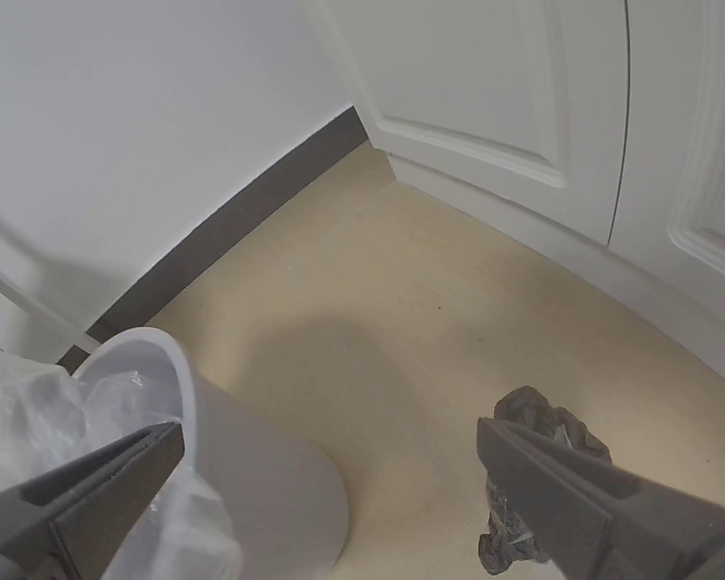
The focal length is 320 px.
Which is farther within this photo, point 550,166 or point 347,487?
point 347,487

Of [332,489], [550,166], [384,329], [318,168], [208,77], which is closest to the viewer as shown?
[550,166]

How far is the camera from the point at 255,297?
56.2 centimetres

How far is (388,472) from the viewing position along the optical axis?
1.039ft

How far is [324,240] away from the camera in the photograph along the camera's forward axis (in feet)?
1.890

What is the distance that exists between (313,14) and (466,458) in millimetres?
552

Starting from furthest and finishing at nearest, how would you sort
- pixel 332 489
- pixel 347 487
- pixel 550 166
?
pixel 347 487 → pixel 332 489 → pixel 550 166

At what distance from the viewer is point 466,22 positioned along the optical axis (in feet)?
0.654

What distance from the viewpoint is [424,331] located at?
0.398 m

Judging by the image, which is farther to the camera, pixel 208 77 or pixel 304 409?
pixel 208 77

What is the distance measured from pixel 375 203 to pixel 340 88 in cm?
29.4

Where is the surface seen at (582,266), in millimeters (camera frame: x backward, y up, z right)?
(-329, 23, 251)

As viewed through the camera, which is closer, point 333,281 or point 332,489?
point 332,489

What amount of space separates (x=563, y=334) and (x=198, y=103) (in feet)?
2.226

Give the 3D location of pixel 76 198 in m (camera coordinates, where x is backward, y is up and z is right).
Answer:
(-0.449, 0.168, -0.541)

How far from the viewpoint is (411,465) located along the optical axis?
0.312 meters

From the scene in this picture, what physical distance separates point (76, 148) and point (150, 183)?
15.9 cm

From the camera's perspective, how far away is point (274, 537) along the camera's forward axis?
17.9cm

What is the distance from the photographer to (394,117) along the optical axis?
0.411m

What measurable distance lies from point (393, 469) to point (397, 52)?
1.448 ft

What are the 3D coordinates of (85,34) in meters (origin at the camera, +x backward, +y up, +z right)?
(-0.311, 0.423, -0.453)

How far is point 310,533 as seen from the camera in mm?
225

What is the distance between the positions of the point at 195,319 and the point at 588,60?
68.8cm
